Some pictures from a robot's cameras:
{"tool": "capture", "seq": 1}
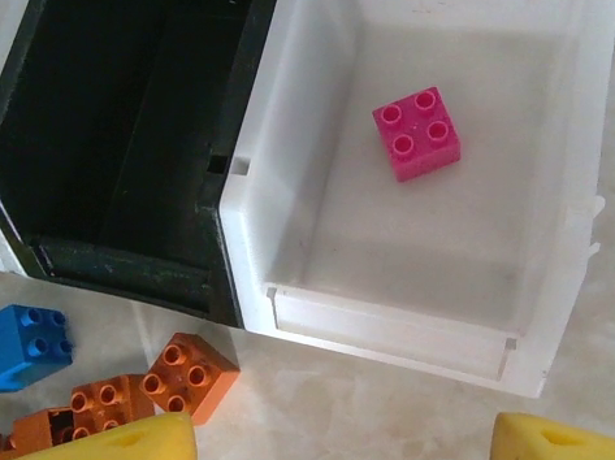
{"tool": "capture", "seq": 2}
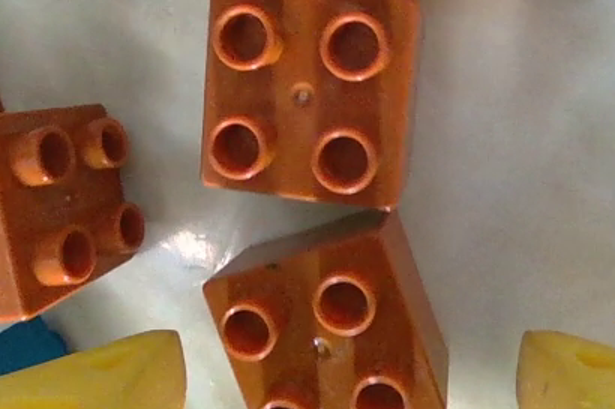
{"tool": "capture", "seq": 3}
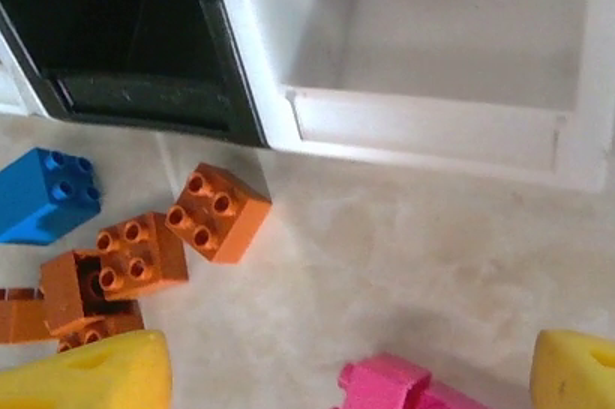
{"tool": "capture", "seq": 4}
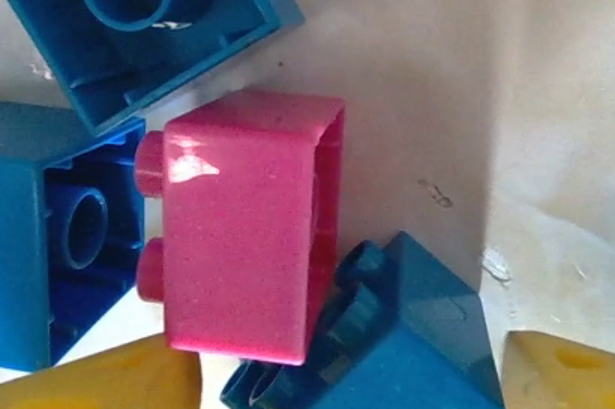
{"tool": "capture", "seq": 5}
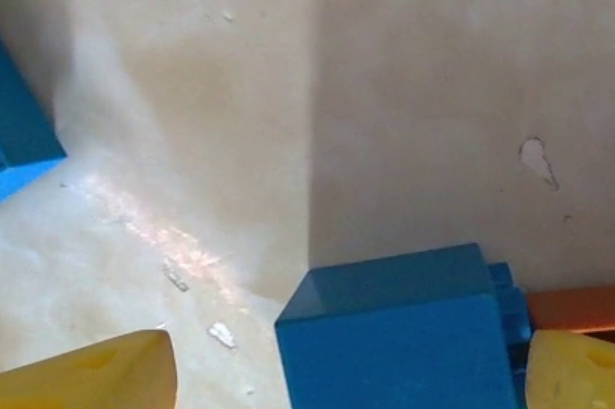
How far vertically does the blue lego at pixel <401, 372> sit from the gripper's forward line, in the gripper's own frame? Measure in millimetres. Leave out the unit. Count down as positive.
7
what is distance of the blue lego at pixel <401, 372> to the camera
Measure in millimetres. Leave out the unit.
99
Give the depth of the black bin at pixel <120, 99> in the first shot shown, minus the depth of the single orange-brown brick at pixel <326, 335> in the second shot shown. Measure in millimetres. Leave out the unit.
185
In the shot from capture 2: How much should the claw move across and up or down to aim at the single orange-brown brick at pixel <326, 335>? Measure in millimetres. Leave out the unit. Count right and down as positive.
-4, -5
